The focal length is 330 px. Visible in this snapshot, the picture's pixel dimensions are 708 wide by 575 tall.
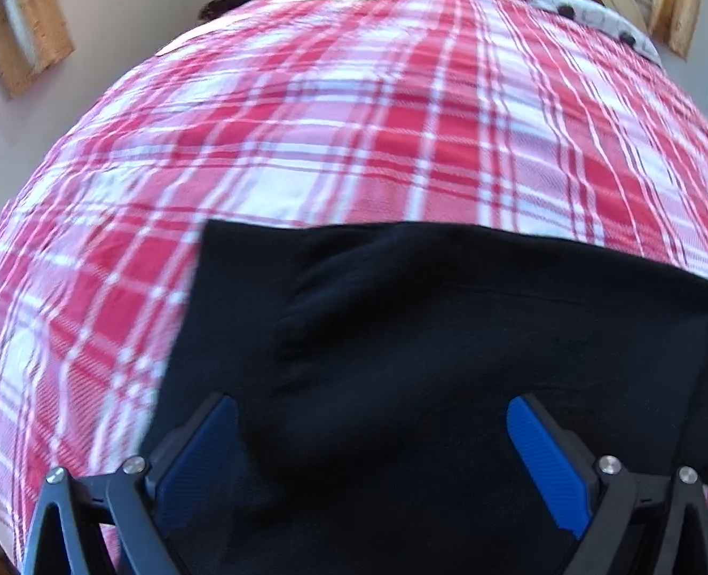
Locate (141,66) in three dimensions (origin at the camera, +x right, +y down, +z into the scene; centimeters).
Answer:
(-39.8, -41.3, 40.5)

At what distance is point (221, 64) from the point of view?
319mm

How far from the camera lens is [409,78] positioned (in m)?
0.253

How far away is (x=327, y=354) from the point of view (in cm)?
12.7

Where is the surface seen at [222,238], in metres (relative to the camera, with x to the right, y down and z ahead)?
(-0.067, -0.025, 0.157)

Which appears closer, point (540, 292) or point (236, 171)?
point (540, 292)

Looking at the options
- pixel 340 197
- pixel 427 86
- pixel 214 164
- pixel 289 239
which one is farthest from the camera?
pixel 427 86

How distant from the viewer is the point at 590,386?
0.116 m

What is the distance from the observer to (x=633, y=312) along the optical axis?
0.131 meters

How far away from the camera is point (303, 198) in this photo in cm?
18.4

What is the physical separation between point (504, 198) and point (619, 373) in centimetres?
12.2

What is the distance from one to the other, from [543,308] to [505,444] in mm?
68

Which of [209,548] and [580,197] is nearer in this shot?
[209,548]

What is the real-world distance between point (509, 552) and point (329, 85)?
1.113 feet

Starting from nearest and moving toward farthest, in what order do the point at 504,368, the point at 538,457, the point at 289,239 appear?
the point at 538,457 < the point at 504,368 < the point at 289,239

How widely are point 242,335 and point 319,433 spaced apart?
5.2cm

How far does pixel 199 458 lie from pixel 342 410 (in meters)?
0.054

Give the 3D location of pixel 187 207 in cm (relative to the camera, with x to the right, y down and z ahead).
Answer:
(-10.8, -5.2, 18.7)

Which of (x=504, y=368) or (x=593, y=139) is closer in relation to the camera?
(x=504, y=368)

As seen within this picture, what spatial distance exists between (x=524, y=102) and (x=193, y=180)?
0.294 metres

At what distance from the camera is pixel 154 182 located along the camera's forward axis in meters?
0.205

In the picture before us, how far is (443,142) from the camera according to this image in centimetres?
20.8

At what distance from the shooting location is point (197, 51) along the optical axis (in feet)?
1.220
